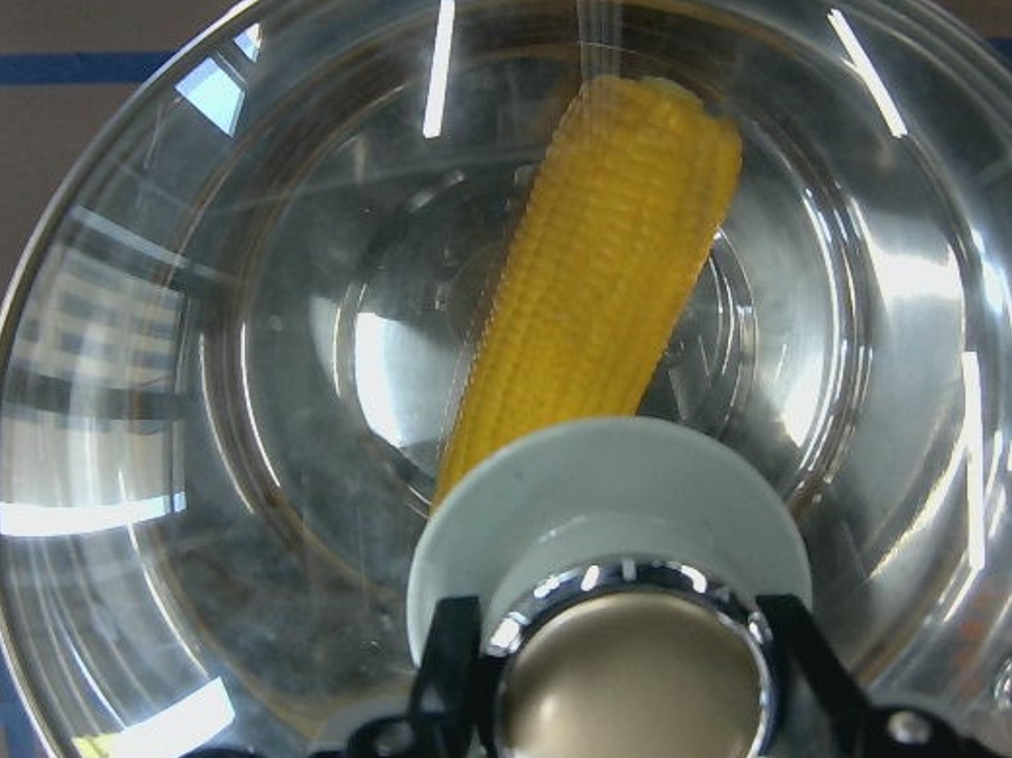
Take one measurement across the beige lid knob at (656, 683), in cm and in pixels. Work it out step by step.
Actual size ≈ 3.8 cm
Edge pixels: (506, 683), (772, 683)
Apparent size = 772 - 506 = 266 px
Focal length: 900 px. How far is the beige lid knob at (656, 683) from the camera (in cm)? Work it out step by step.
Distance = focal length * actual size / apparent size = 900 * 3.8 / 266 = 12.9 cm
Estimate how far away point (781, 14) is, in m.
0.192
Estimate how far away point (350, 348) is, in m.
0.275
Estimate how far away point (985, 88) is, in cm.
18.1
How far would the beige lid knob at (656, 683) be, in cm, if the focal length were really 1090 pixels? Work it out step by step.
Distance = focal length * actual size / apparent size = 1090 * 3.8 / 266 = 15.6 cm
